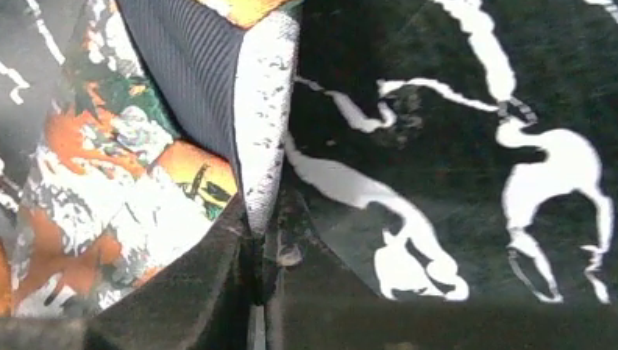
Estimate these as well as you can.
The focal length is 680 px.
The camera is separated from the spot at pixel x=383, y=158 by 6 inches.
Looking at the spot at pixel x=133, y=86 and the spot at pixel x=414, y=61, the camera sits closer to the spot at pixel x=414, y=61.
Comparing how far the spot at pixel x=22, y=269 and the spot at pixel x=292, y=10 are from the camera, the farther is the spot at pixel x=22, y=269.
